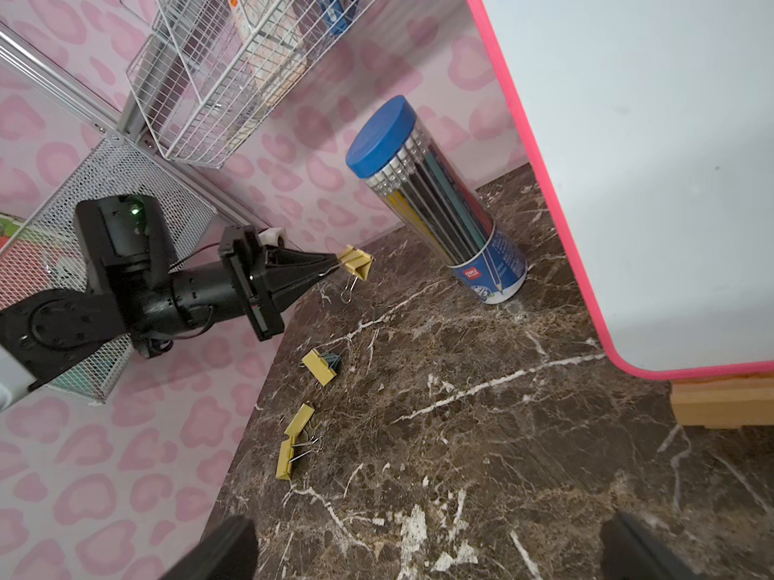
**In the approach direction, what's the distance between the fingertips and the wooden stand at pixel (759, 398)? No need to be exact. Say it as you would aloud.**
eight centimetres

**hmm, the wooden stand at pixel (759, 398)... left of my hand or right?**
right

